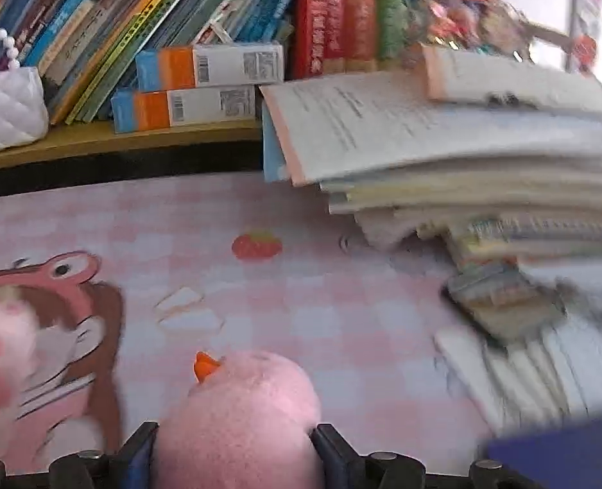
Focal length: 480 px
Do you think the point at (584, 101) or the point at (95, 373) is closer to the camera?
point at (95, 373)

I want the one farther from the camera, the point at (7, 81) or the point at (274, 310).
point at (7, 81)

So how far away from us is the point at (318, 419) in this picture? (in centimetres) Leave out the unit.
12.8

